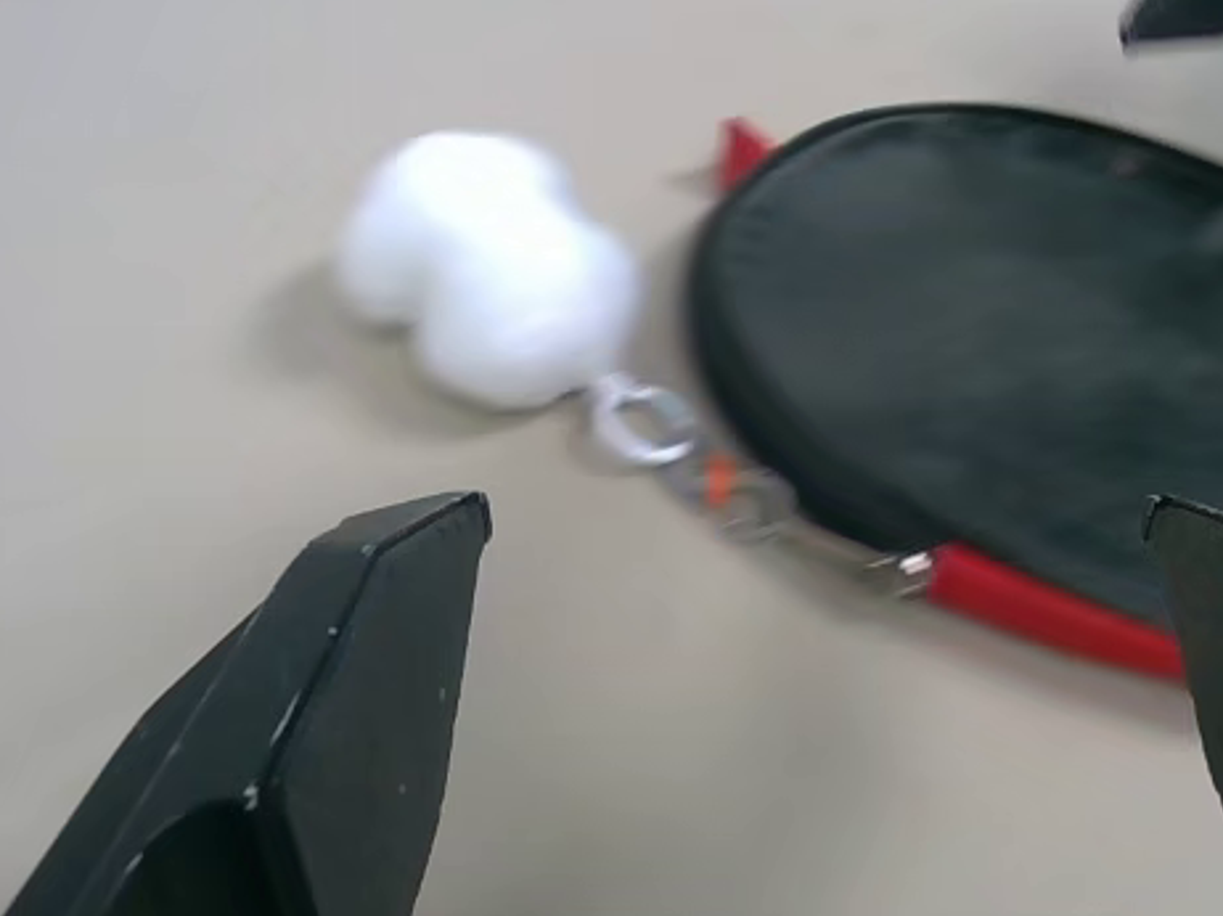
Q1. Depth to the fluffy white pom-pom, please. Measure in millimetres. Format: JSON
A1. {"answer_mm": 210}

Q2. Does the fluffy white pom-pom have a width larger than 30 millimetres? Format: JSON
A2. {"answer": true}

